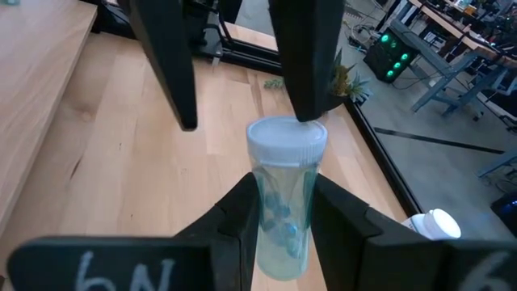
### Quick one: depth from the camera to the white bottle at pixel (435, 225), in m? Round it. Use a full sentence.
Measured from the camera, the white bottle at pixel (435, 225) is 0.33m away.

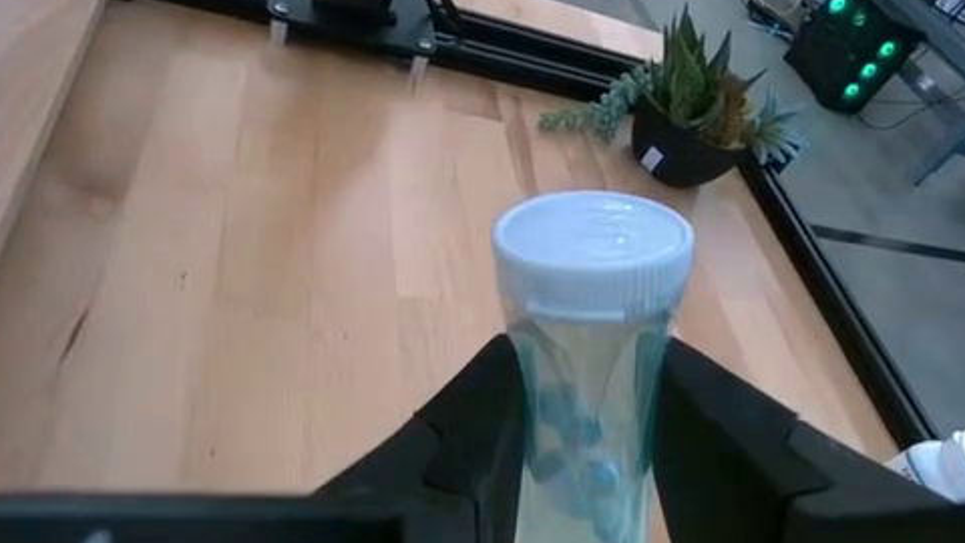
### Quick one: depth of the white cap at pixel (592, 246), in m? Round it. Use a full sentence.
Measured from the camera, the white cap at pixel (592, 246) is 0.08m away.

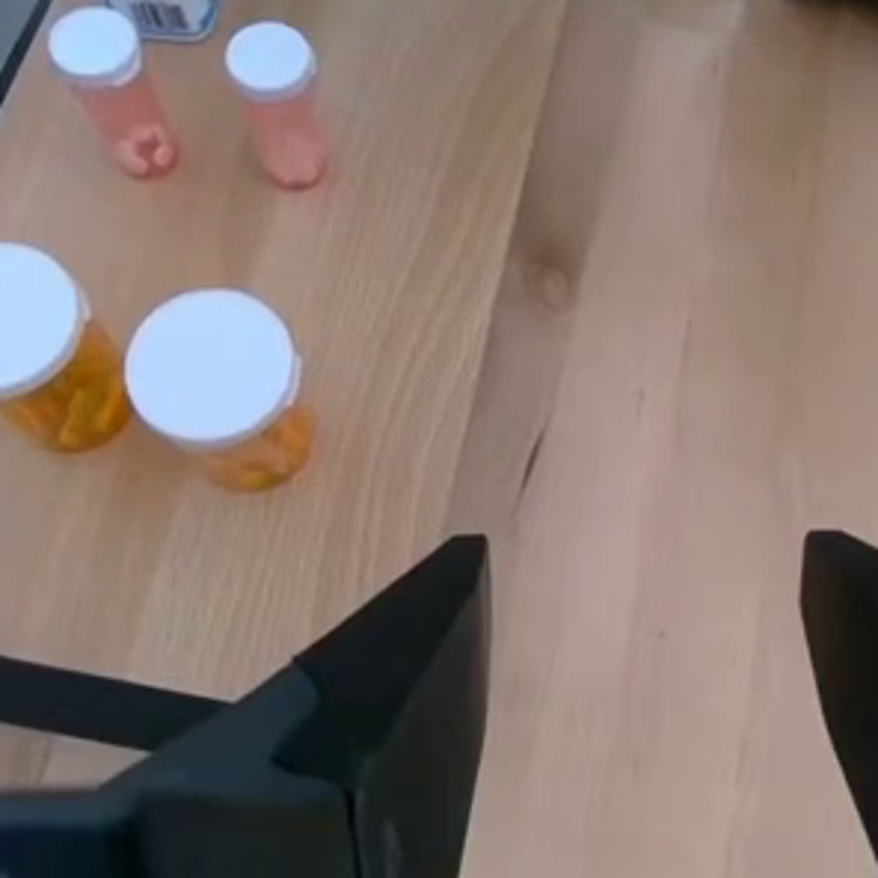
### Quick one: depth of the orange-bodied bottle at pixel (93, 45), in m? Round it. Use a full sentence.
Measured from the camera, the orange-bodied bottle at pixel (93, 45) is 0.30m away.

